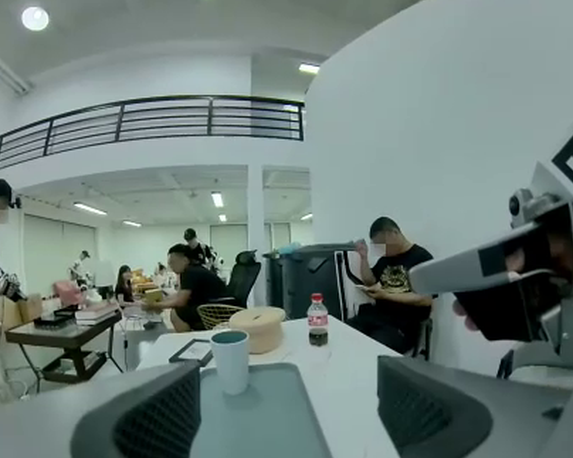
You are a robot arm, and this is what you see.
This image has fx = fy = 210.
Q1. Looking at this photo, what's the depth of the cup located at <230, 358>?
A1. Around 1.2 feet.

Q2. Depth of the spot at <162, 168> from the viewer?
A2. Around 9.5 feet.

Q3. Depth to the spot at <294, 328>, please.
A3. Around 2.5 feet.

Q4. Estimate how far the cup located at <230, 358> lies from the spot at <136, 160> in the physical scene.
A4. Around 11.3 feet.

